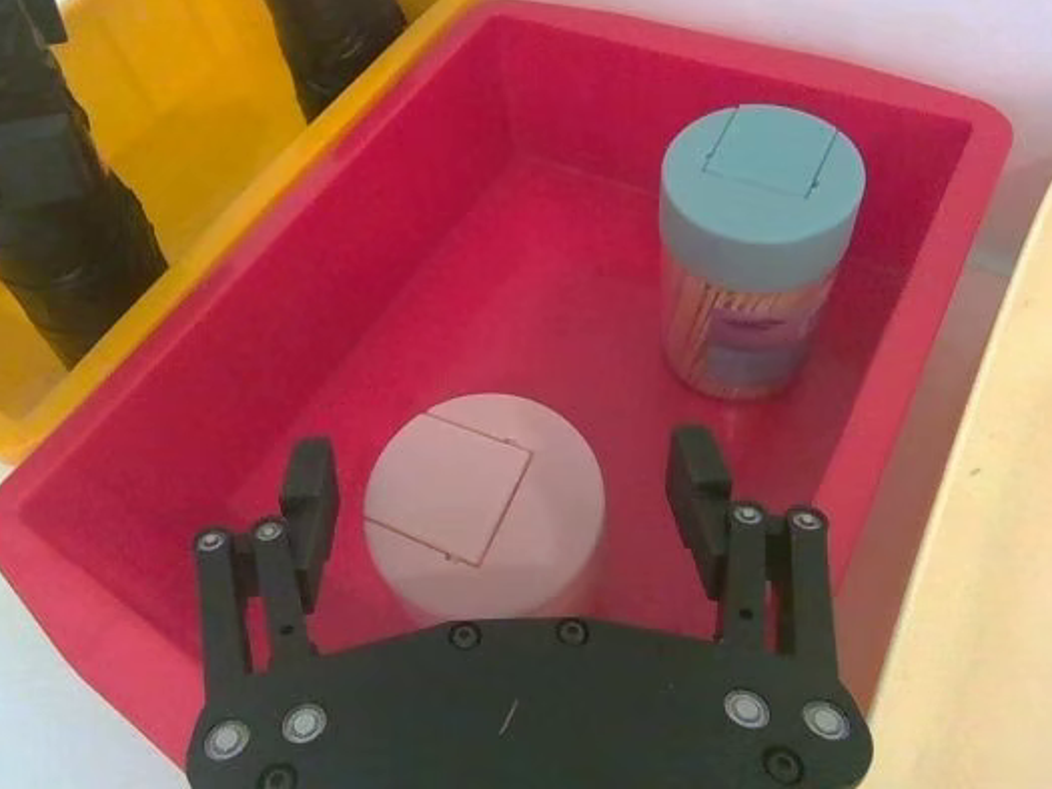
What's the blue-grey-lidded jar at x=762, y=237's width? -> Roughly 1.8 in
distance from camera to the blue-grey-lidded jar at x=762, y=237? -> Roughly 7.4 in
Report the depth value at the pink-lidded jar at x=483, y=507. -> Roughly 6.2 in
